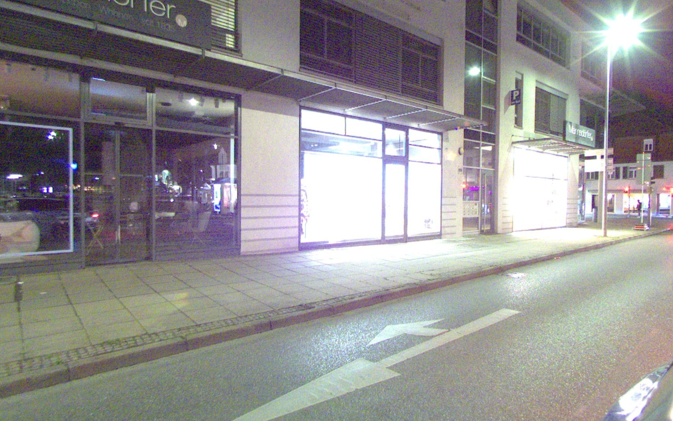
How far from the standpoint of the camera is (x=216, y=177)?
11685 mm

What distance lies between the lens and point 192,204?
11553 mm

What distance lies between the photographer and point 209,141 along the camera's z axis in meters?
12.1

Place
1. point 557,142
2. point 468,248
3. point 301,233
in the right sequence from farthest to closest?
point 557,142 > point 468,248 > point 301,233

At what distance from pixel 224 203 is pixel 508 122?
1204 centimetres

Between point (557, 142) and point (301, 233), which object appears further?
point (557, 142)

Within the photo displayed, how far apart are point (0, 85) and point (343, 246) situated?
848 cm

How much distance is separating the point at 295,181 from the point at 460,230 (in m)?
7.42

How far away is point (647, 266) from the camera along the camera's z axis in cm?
920

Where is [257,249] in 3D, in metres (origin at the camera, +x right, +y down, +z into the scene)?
(-1.83, 0.86, 8.89)

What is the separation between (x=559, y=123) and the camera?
65.9ft

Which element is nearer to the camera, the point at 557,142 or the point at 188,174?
the point at 188,174

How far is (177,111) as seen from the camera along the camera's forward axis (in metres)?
10.3

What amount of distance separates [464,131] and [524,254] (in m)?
5.69

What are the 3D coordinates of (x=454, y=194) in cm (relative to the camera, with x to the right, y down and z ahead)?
(415, -55, 1400)

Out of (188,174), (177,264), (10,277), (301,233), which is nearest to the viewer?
(10,277)

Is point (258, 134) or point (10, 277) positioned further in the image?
point (258, 134)

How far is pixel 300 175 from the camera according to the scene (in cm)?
960

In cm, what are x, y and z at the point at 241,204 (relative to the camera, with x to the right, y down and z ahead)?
(-211, -14, 857)

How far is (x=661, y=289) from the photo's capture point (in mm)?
6928

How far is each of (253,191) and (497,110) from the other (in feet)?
38.4

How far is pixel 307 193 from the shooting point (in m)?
10.2

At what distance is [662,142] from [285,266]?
168 feet
